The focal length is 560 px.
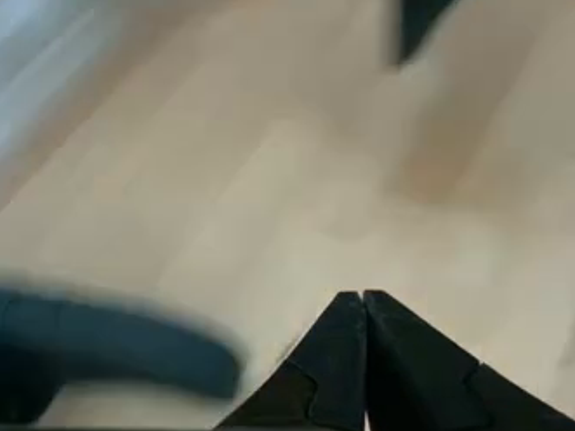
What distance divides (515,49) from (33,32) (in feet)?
1.34

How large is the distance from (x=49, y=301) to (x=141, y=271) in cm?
6.2

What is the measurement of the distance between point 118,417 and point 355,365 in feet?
0.91

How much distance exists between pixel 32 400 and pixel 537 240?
0.32 metres

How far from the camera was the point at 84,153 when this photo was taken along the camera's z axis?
1.374ft

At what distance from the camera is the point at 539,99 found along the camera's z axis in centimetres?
40.2

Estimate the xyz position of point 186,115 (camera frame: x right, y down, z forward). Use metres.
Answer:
(-0.076, -0.076, 0.428)

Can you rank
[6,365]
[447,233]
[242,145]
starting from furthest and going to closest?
[242,145], [447,233], [6,365]

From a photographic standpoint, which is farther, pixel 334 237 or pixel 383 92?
pixel 383 92

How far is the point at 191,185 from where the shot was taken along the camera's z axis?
39.3 cm

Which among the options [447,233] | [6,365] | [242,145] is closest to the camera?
[6,365]

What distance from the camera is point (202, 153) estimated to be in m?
0.41

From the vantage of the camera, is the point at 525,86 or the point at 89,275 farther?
the point at 525,86

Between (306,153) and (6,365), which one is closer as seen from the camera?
(6,365)

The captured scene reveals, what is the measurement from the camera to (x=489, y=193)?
366mm

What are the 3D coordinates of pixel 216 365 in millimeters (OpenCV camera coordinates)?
(-40, 85, 317)

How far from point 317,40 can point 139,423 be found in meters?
0.31

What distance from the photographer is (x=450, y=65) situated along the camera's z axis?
42.9 centimetres

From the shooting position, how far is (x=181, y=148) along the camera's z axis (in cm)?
41.2

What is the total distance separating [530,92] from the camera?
1.335 feet

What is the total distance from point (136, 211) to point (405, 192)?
0.18 m

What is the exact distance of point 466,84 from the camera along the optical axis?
417mm

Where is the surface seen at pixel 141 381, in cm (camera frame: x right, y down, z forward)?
(-8.3, 9.4, 31.9)
